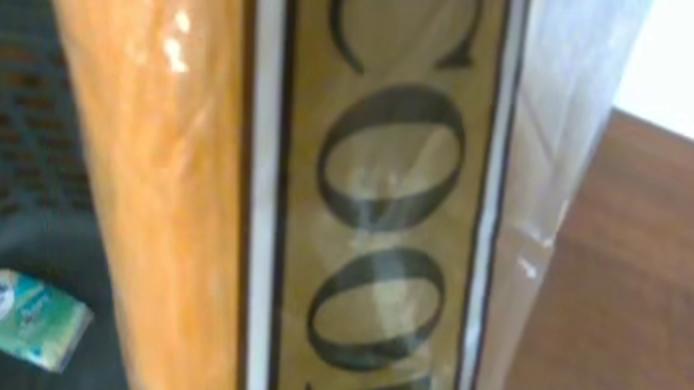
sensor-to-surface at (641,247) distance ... 23.8 in
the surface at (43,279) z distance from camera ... 18.8 in
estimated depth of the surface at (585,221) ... 24.0 in
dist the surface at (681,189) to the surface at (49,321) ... 22.4 in
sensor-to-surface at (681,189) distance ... 25.0 in
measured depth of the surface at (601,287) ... 23.1 in
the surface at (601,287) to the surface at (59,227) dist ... 18.2 in
